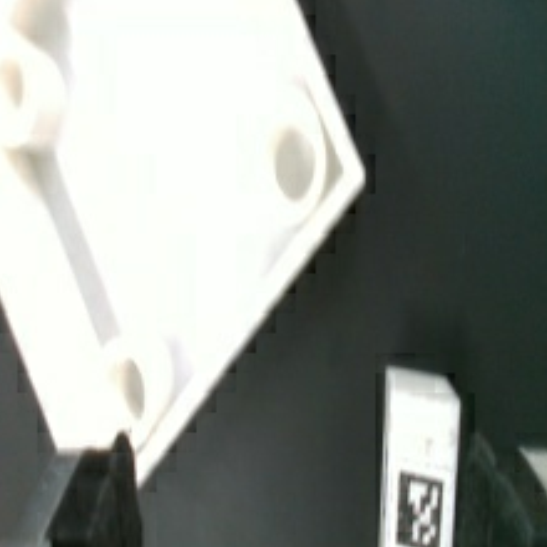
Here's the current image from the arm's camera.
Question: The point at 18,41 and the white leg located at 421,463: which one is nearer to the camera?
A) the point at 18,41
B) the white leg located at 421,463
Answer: B

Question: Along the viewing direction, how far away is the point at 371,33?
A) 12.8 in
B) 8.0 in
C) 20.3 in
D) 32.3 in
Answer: B

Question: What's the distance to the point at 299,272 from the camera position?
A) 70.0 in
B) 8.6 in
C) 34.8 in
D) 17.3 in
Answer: B

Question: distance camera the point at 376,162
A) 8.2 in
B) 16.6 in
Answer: A

